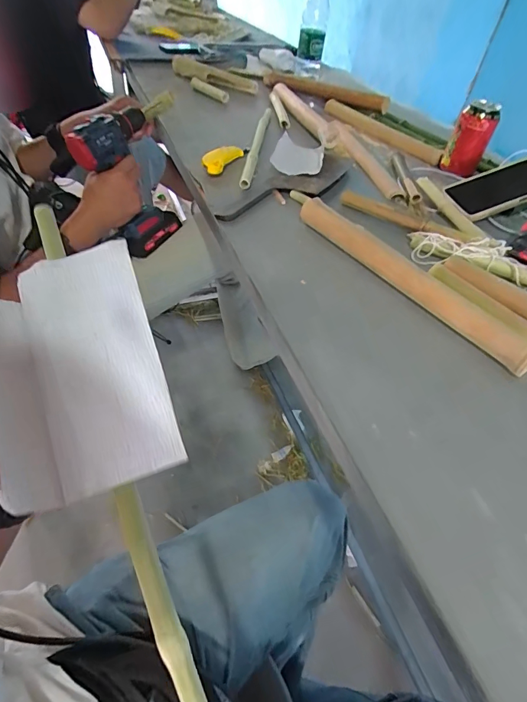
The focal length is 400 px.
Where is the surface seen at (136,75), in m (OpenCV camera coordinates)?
(-0.284, -0.618, 0.897)

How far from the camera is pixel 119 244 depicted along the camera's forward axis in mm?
285

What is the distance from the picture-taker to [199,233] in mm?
765

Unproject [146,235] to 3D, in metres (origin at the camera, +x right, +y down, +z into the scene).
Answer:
(-0.218, -0.215, 0.745)

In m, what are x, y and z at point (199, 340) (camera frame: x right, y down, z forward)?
(-0.223, -0.036, 1.404)

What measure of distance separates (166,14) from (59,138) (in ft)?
2.723

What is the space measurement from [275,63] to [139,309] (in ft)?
3.389

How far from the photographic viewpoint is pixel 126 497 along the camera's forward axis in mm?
238

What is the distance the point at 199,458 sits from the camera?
3.954ft

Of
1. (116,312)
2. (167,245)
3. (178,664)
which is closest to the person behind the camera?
(178,664)

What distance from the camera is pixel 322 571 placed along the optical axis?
1.904 feet

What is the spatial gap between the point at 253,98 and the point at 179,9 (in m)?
0.769

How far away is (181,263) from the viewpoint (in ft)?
2.554

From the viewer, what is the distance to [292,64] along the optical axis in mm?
1021

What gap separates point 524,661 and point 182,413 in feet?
3.628

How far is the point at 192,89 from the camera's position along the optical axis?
2.935 feet

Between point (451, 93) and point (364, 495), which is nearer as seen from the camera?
point (364, 495)

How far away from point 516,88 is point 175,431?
5.324ft

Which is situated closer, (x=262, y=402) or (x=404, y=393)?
(x=404, y=393)

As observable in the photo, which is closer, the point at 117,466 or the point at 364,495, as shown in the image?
the point at 117,466

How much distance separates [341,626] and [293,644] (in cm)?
36.6

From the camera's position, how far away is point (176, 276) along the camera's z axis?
0.785m

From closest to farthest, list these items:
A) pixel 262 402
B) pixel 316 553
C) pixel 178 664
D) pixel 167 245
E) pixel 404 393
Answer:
pixel 178 664
pixel 404 393
pixel 316 553
pixel 167 245
pixel 262 402
